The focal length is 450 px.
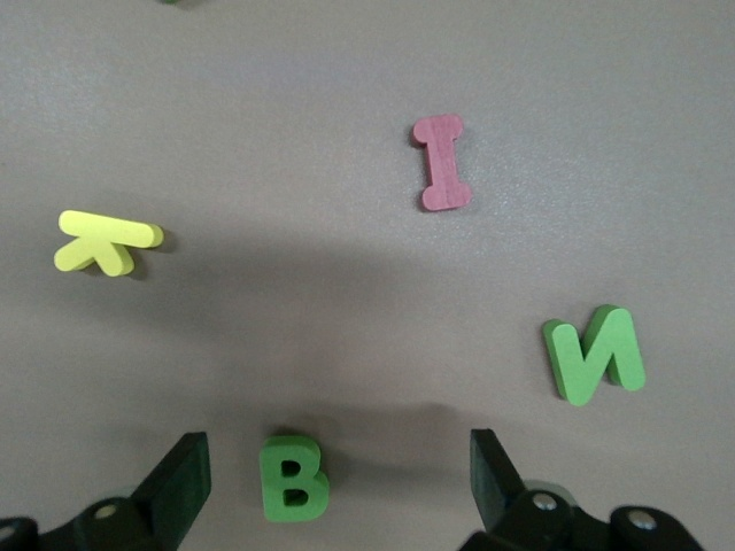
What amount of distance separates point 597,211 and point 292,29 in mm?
128

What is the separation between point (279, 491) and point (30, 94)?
0.558ft

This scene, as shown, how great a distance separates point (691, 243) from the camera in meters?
0.163

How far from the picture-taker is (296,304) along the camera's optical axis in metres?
0.165

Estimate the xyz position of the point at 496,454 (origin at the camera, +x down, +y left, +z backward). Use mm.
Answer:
(52, -37, -129)

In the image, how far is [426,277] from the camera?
0.164m

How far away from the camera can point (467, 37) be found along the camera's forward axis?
15.6cm

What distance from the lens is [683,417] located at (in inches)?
6.68

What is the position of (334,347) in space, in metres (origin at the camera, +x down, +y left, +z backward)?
(0.026, 0.013, -0.167)

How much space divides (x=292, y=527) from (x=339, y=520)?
0.74 inches

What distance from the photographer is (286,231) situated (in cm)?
16.3

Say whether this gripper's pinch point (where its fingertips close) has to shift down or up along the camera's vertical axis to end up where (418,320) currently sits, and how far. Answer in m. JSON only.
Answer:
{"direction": "up", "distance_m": 0.044}

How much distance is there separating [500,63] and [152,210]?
5.37 inches

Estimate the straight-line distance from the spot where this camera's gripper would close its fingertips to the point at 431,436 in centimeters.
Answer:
3.5

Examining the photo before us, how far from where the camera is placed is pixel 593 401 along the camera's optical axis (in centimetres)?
16.9

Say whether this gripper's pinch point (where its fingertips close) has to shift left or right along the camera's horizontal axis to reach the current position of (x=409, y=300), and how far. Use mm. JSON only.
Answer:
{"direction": "right", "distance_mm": 25}

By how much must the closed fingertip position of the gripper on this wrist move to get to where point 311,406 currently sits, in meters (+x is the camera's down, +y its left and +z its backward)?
(-0.010, 0.011, -0.005)

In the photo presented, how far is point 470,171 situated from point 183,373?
0.131 meters

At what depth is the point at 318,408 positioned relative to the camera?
169 millimetres

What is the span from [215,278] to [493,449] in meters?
0.112

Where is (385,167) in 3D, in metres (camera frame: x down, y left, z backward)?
(-0.040, -0.006, -0.161)

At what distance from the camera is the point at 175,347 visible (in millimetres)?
167
